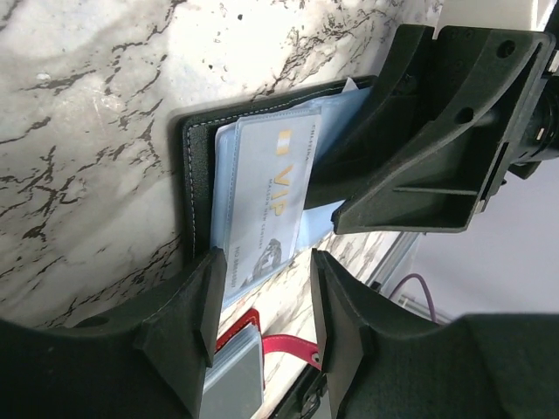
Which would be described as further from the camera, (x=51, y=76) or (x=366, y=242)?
(x=366, y=242)

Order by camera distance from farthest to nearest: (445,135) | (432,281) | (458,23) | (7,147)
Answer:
(432,281)
(458,23)
(445,135)
(7,147)

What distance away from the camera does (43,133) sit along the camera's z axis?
0.085 m

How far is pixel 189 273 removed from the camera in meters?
0.110

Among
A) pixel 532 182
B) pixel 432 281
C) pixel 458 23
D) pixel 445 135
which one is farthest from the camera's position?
pixel 432 281

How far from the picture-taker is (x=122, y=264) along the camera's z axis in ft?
0.395

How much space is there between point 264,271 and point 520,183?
0.472 m

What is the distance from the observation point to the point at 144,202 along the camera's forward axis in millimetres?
118

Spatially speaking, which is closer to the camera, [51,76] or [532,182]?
[51,76]

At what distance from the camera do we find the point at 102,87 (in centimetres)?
9.2

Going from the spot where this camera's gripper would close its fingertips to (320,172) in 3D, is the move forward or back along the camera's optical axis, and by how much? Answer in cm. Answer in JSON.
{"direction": "forward", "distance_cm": 4.4}

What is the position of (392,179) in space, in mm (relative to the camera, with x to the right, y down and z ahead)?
(54, -17, 168)

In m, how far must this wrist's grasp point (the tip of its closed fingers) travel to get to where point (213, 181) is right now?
0.041

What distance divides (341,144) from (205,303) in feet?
0.398

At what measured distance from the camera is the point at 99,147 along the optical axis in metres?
0.097

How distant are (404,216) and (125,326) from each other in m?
0.155

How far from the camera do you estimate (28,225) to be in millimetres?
90

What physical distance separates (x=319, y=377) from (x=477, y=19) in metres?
0.378

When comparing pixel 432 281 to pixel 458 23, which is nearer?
pixel 458 23

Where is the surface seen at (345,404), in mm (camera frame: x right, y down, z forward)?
(15, 46, 81)

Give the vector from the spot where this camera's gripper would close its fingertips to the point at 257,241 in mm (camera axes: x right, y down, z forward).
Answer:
(-6, -5, 21)

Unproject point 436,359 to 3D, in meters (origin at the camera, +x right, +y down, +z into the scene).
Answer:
(0.019, 0.018, 0.041)

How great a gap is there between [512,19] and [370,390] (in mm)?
193

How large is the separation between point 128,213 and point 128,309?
4.2cm

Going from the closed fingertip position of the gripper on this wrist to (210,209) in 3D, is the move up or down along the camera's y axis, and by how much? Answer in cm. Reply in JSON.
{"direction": "up", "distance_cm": 2.0}

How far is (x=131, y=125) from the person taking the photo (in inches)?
4.04

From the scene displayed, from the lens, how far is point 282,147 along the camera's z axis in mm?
154
